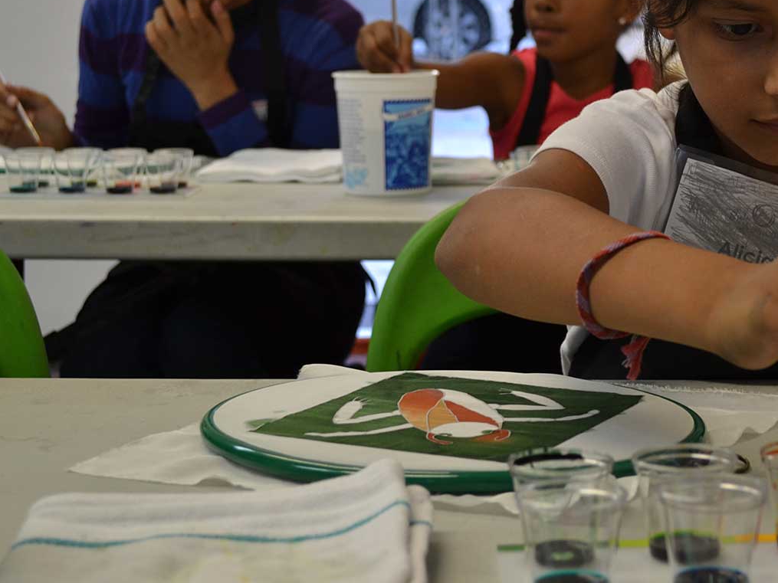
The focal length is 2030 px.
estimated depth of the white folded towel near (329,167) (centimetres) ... 190.3
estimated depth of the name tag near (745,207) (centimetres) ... 135.3
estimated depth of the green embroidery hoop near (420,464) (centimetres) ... 109.0
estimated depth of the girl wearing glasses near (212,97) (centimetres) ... 213.7
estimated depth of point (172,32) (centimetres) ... 211.5
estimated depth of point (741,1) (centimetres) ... 126.5
